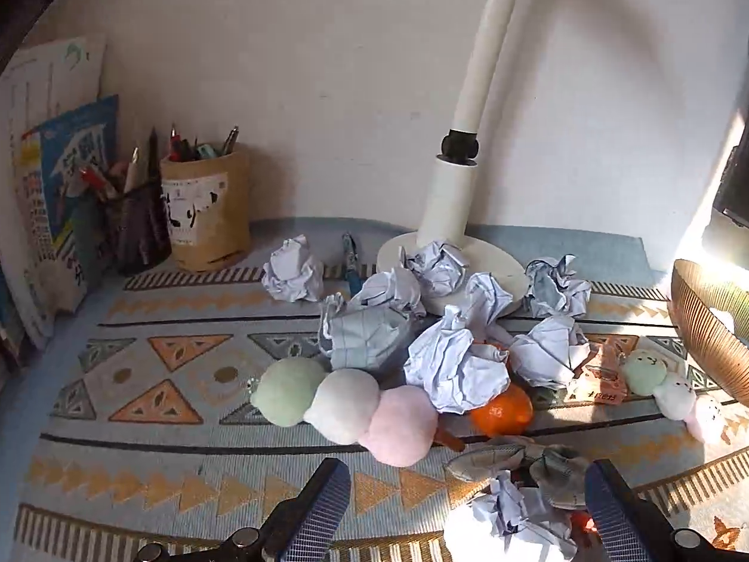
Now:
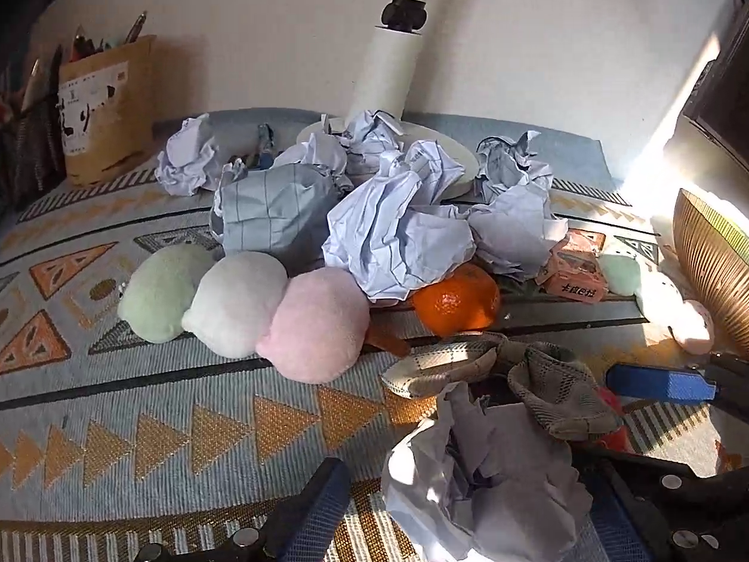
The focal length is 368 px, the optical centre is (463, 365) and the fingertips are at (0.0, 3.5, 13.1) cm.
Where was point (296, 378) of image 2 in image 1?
[385, 462]
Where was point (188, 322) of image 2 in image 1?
[308, 417]
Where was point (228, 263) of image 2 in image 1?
[337, 378]
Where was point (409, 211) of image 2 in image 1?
[465, 356]
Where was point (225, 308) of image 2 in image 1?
[336, 411]
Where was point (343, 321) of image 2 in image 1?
[420, 427]
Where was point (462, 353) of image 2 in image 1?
[501, 452]
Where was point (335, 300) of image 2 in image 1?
[414, 412]
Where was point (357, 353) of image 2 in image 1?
[428, 448]
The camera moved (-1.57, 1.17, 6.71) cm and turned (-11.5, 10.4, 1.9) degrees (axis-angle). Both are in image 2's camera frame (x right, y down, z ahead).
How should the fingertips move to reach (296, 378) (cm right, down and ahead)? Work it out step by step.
Same point in image 1: (385, 462)
Lens distortion: too large to triangulate
Estimated depth: about 12.5 cm
Right of the camera: about -6.1 cm
Down from the camera: about 0.5 cm
From the fingertips = (right, down, depth) - fingertips = (-6.1, 0.5, 12.5) - (0.0, 3.5, 13.1) = (-6.1, -3.0, -0.6) cm
Between the fingers? no
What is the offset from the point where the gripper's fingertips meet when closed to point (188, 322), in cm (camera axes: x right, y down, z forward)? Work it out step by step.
Same point in image 1: (308, 417)
Lens distortion: too large to triangulate
Estimated depth: about 11.1 cm
Right of the camera: about -10.5 cm
Down from the camera: about -1.7 cm
From the fingertips = (right, down, depth) - fingertips = (-10.5, -1.7, 11.1) - (0.0, 3.5, 13.1) = (-10.5, -5.2, -2.0) cm
Between the fingers? no
